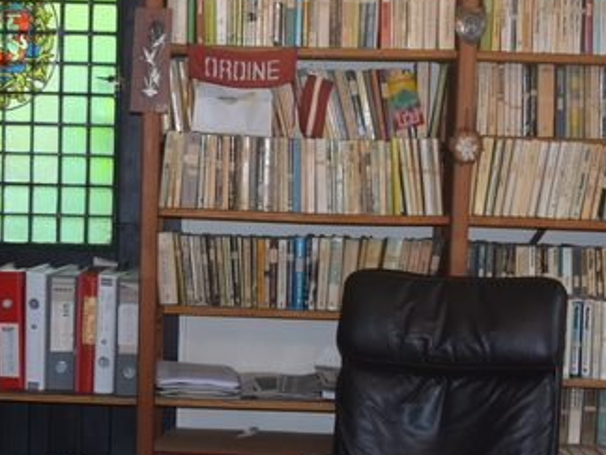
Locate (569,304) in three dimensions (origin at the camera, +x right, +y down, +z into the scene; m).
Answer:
(0.72, 0.21, 3.72)

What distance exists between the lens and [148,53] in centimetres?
350

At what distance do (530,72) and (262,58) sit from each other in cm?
75

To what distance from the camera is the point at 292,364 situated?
392cm

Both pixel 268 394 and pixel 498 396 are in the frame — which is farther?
pixel 268 394

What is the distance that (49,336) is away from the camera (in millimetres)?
3570

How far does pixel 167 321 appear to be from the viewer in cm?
384

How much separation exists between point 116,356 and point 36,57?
2.98ft

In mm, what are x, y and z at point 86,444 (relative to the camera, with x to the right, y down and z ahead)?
(-640, 643, 3911)

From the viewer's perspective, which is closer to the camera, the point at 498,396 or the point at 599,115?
the point at 498,396

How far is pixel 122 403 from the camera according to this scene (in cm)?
358

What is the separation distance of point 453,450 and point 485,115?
1.13 metres

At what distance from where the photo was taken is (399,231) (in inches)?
154

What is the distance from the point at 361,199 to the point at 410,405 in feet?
2.71

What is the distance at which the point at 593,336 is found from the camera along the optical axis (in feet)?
12.1

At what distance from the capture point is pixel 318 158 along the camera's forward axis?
11.9ft

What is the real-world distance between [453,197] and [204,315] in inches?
30.8

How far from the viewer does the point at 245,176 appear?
3.63 m

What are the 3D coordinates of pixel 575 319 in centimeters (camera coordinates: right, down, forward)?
(73, 25, 369)

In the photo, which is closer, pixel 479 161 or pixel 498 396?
pixel 498 396

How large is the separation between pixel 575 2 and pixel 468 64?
0.35 m
